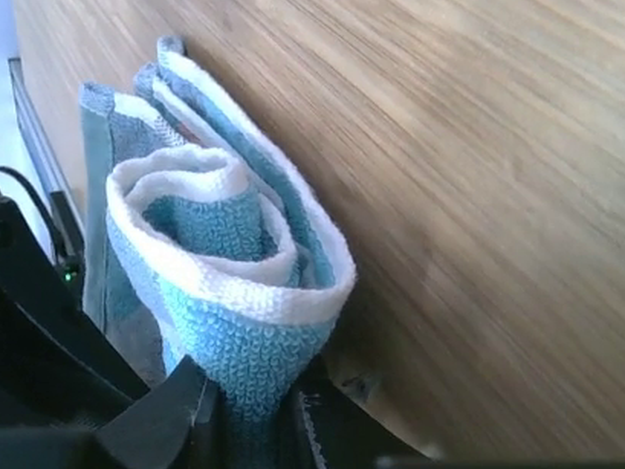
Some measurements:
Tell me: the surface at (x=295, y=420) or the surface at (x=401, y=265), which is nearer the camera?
the surface at (x=295, y=420)
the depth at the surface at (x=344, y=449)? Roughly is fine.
8 cm
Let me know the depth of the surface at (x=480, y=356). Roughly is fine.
10 cm
